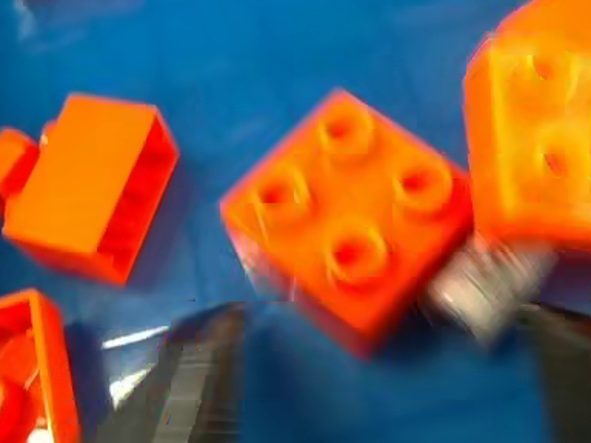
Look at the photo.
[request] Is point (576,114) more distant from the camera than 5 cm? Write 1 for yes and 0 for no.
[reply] 1
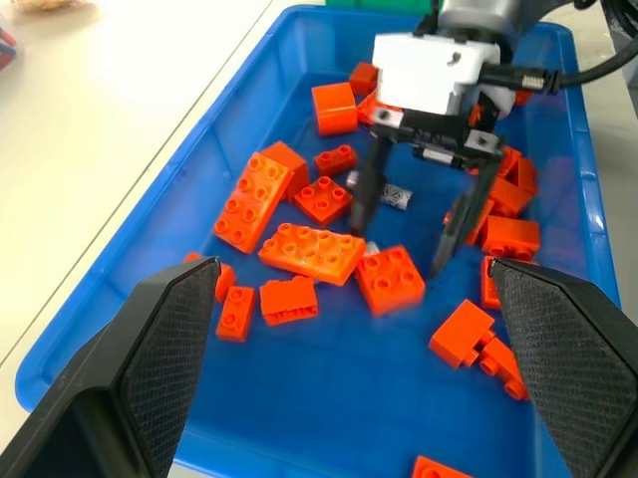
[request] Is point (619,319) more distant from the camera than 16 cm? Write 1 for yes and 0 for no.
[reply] 0
